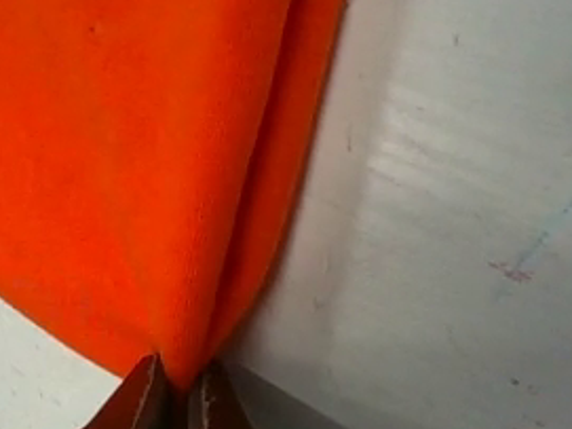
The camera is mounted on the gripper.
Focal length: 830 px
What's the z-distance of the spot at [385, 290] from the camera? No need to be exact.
Looks like 119 mm.
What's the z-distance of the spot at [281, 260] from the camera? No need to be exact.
Looks like 131 mm.
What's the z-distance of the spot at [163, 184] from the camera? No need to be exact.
Looks like 131 mm.
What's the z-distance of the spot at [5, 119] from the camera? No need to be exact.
Looks like 162 mm.
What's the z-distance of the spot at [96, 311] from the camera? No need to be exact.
Looks like 155 mm.
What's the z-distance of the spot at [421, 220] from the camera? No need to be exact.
Looks like 113 mm.
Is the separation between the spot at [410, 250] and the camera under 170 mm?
yes
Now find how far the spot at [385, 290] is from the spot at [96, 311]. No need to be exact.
Looks like 62 mm.
